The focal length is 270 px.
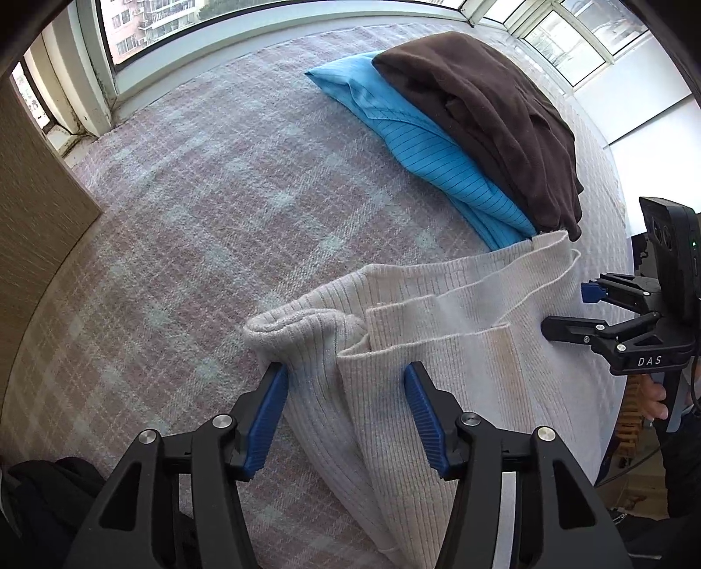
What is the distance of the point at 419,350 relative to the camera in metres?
0.131

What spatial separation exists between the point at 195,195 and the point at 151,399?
10.7cm

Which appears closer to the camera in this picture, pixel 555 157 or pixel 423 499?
pixel 423 499

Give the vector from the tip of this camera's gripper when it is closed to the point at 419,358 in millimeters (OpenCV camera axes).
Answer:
(38, -4, 0)

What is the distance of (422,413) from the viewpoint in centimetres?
9.7

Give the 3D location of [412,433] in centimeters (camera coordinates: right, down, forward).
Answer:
(3.4, 6.8, 12.1)

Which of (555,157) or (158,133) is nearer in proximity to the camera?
(158,133)

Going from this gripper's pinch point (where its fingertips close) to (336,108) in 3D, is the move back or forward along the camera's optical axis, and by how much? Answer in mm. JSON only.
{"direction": "forward", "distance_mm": 31}

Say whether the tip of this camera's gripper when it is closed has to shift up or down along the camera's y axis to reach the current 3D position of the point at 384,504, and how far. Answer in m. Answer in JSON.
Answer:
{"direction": "down", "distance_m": 0.074}

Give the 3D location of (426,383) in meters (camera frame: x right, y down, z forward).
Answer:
(0.034, 0.036, 0.106)

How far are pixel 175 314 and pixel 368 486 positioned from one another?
0.423ft

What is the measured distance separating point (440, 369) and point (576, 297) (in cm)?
13.4

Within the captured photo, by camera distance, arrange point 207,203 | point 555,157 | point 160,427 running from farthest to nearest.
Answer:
point 555,157 → point 207,203 → point 160,427

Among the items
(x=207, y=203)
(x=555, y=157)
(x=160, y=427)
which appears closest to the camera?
(x=160, y=427)

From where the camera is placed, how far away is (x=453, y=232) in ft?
0.555

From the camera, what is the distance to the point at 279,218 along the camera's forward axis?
0.134 metres

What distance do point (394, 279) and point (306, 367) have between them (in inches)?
2.57

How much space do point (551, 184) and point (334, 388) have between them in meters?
0.233

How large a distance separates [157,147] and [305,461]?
20.0cm

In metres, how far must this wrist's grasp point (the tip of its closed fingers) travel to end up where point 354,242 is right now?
0.066

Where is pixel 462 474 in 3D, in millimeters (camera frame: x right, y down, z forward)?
(35, 54, 63)

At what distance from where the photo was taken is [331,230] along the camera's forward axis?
0.141 metres

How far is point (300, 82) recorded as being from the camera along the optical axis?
6.22 inches

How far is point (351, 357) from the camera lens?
0.395ft

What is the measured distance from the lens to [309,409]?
0.119 m

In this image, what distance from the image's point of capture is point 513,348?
15.1 centimetres

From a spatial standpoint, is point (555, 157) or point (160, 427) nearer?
point (160, 427)
